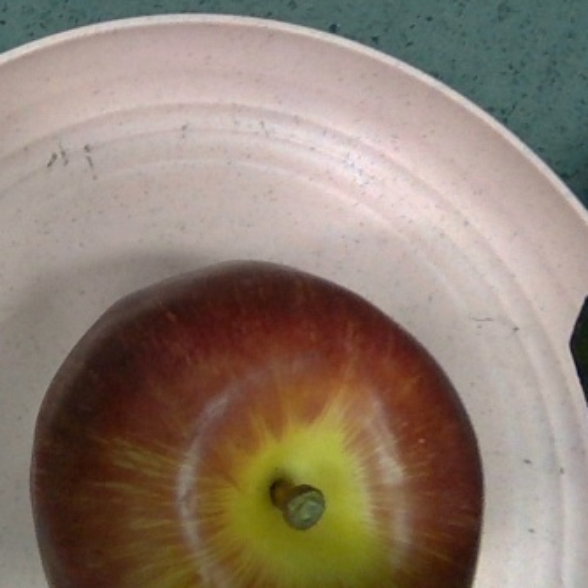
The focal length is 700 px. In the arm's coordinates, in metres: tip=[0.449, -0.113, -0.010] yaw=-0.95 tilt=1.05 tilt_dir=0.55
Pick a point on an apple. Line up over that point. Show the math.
Apple: at (251, 439)
Where the gripper would land: (268, 333)
Error right in the image ≈ -0.003 m
Error up in the image ≈ -0.015 m
Image right, in the arm's axes = (cos(yaw), sin(yaw)) = (cos(-0.95), sin(-0.95)) = (0.582, -0.813)
Image up, in the arm's axes = (-sin(yaw), cos(yaw)) = (0.813, 0.582)
Move = error right · image right + error up · image up = -0.003 · (0.582, -0.813) + (-0.015) · (0.813, 0.582) = (-0.014, -0.006) m
Target = tip + move = (0.449, -0.113) + (-0.014, -0.006) = (0.435, -0.119) m
Length of the move = √((-0.014)² + (-0.006)²) = 0.015 m
Already lined up (within 0.02 m)? 0.015 < 0.02, so yes
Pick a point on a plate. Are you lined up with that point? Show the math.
Plate: at (107, 158)
Where the gripper would land: (268, 333)
Error right in the image ≈ -0.029 m
Error up in the image ≈ 0.066 m
Image right, in the arm's axes = (cos(yaw), sin(yaw)) = (cos(-0.95), sin(-0.95)) = (0.582, -0.813)
Image up, in the arm's axes = (-sin(yaw), cos(yaw)) = (0.813, 0.582)
Move = error right · image right + error up · image up = -0.029 · (0.582, -0.813) + 0.066 · (0.813, 0.582) = (0.037, 0.062) m
Target = tip + move = (0.449, -0.113) + (0.037, 0.062) = (0.486, -0.051) m
Length of the move = √(0.037² + 0.062²) = 0.072 m
Lined up (within 0.02 m)? 0.072 ≥ 0.02, so no
